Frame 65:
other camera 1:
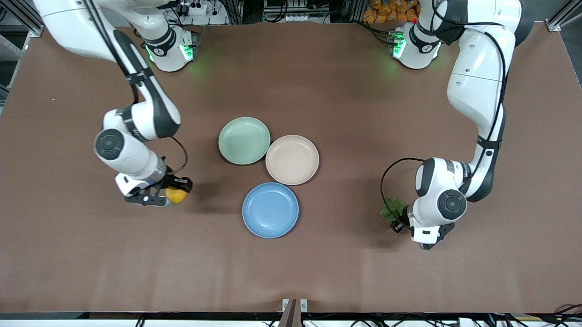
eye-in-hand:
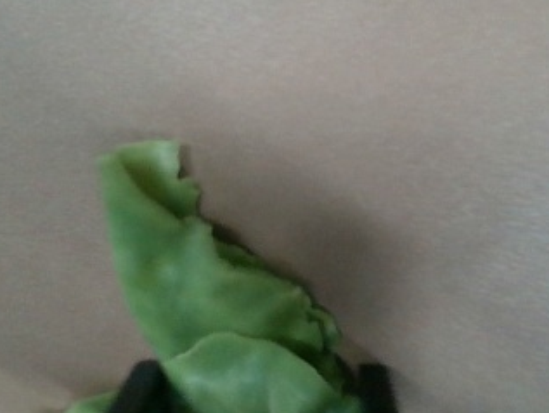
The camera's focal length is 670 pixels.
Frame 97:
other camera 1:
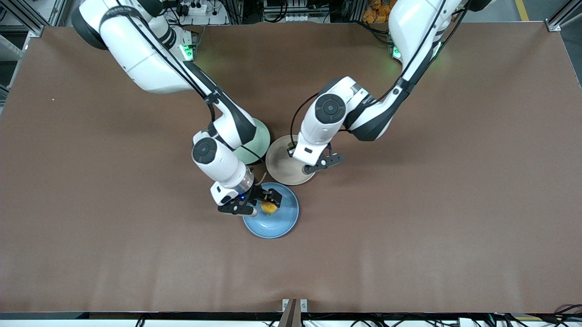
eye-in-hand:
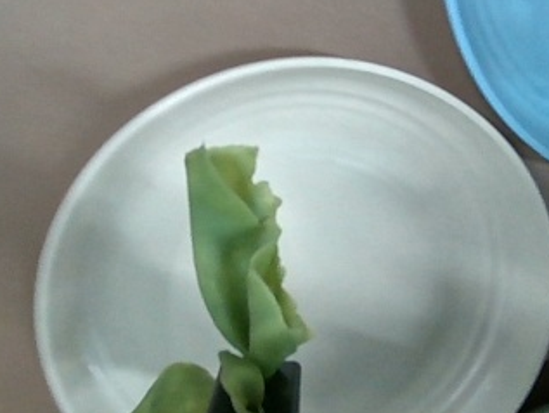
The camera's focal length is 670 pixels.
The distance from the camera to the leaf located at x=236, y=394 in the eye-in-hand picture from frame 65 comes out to fourteen centimetres.
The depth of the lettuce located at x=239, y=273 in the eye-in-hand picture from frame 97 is fifteen centimetres.
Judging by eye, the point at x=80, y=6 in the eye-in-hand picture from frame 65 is fourteen centimetres from the camera.
